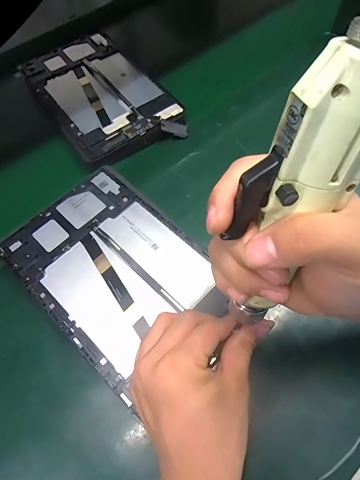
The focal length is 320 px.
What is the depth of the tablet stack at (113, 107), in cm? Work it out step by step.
Endpoints: (17, 69), (187, 135)
True span ≈ 26.5 cm
Span in pixels = √((187 − 17)² + (135 − 69)²) = 182 px
Distance from the camera = focal length × true span ÷ span in pixels = 320 × 26.5 ÷ 182 = 46.6 cm
